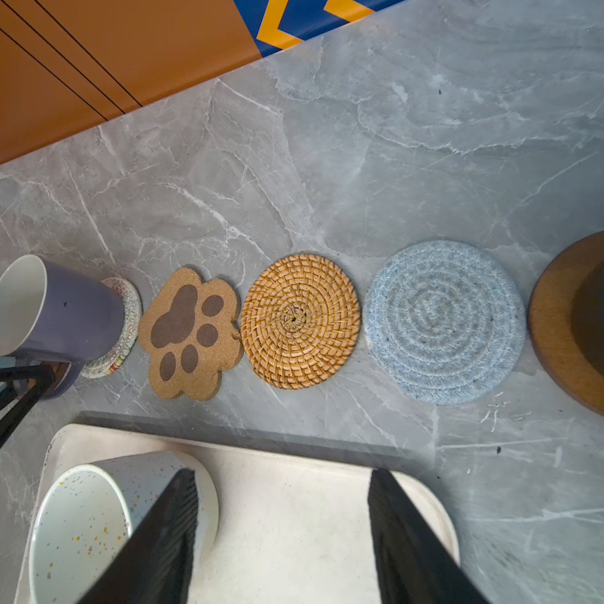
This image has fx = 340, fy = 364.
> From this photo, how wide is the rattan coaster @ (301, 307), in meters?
The rattan coaster @ (301, 307): about 0.105 m.
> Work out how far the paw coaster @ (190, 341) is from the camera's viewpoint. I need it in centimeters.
It's about 32.1 cm away.
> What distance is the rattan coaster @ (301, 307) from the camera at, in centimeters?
Maybe 28.4 cm.
